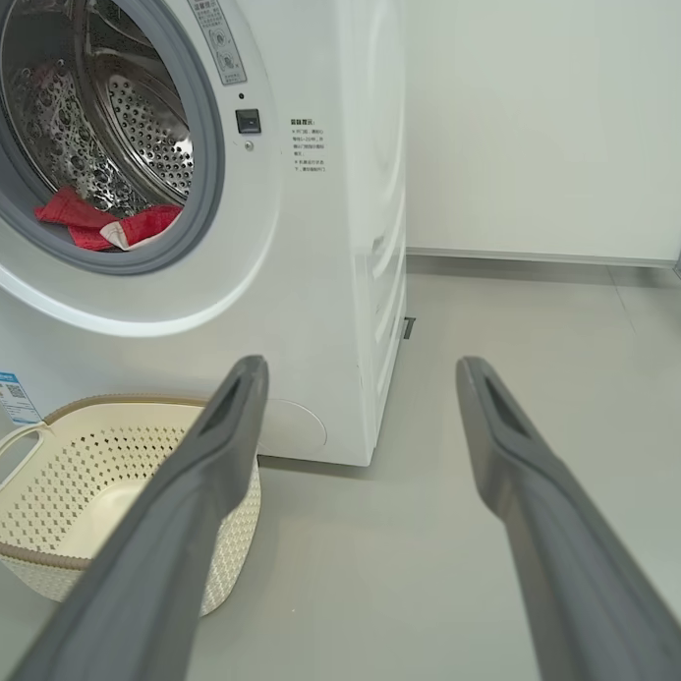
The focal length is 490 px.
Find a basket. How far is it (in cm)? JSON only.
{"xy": [39, 522], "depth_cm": 56.2}
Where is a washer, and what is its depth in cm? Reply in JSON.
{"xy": [197, 89], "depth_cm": 42.8}
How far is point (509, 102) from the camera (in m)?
0.890
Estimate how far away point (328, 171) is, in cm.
43.3
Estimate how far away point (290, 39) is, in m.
0.380
